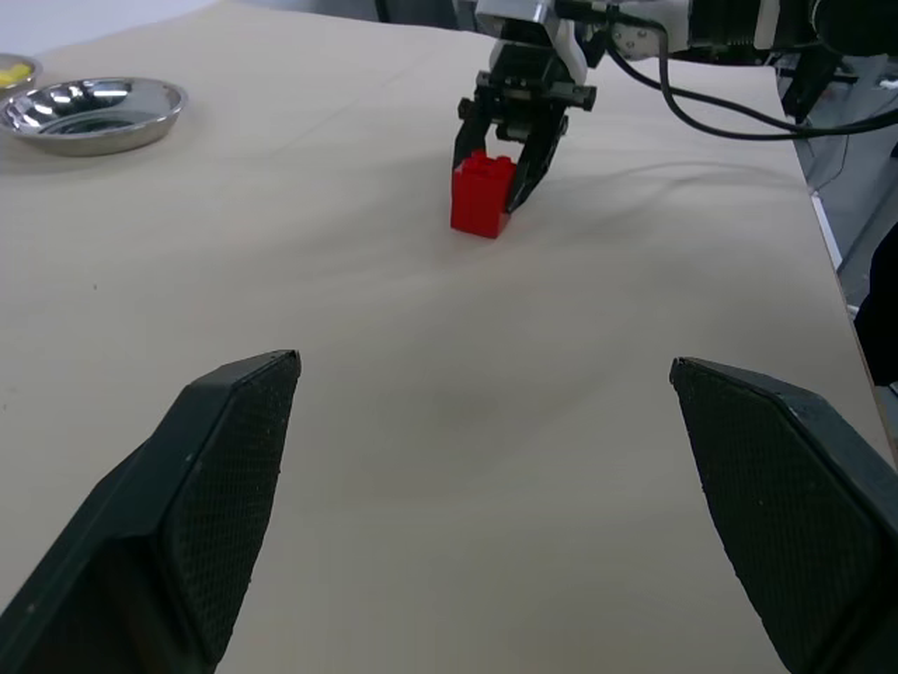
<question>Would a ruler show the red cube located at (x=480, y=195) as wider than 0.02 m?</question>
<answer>Yes</answer>
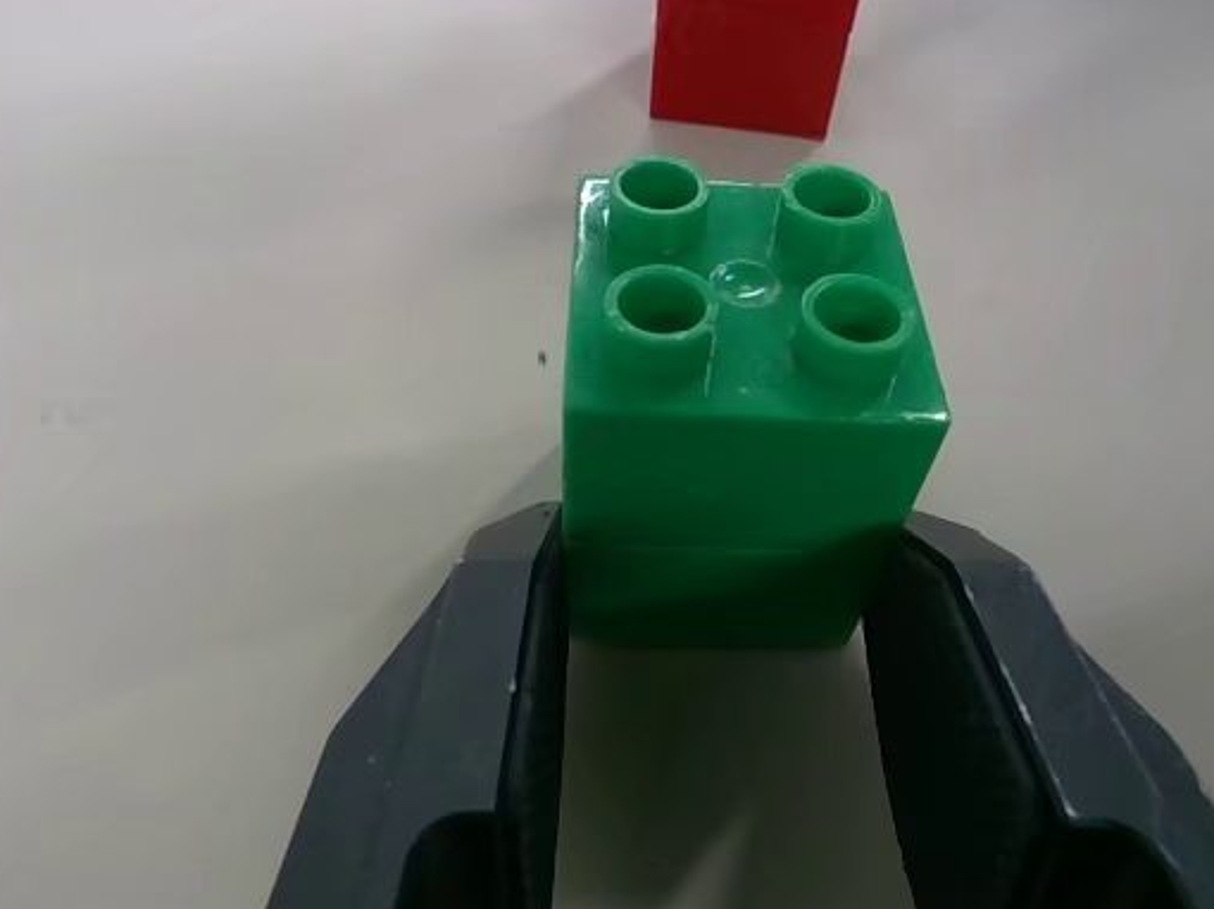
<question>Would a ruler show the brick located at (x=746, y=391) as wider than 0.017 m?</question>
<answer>Yes</answer>
